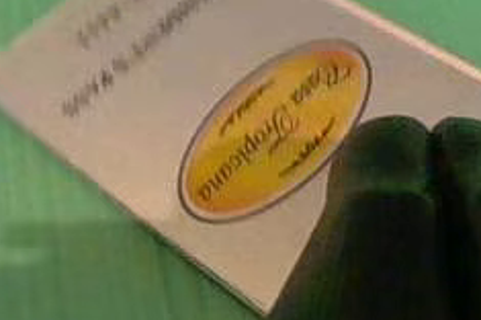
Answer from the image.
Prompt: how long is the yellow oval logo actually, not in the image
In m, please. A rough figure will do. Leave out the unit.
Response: 0.04

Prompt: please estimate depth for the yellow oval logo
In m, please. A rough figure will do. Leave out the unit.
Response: 0.13

